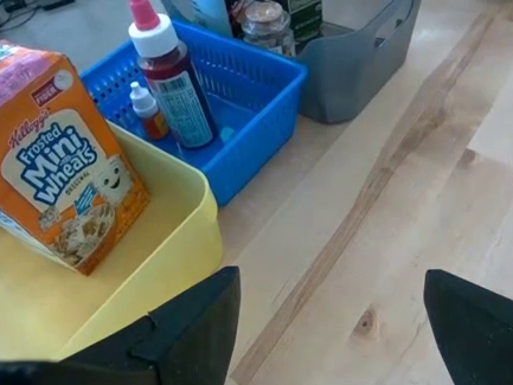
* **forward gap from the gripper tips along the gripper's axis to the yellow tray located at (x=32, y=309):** 114 mm
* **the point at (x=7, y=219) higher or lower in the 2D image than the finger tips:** Higher
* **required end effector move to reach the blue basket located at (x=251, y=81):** Left 48 mm; up 53 mm; forward 224 mm
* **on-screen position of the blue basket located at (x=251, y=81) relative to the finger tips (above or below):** Above
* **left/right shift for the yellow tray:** Left 184 mm
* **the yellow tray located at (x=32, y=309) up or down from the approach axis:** Down
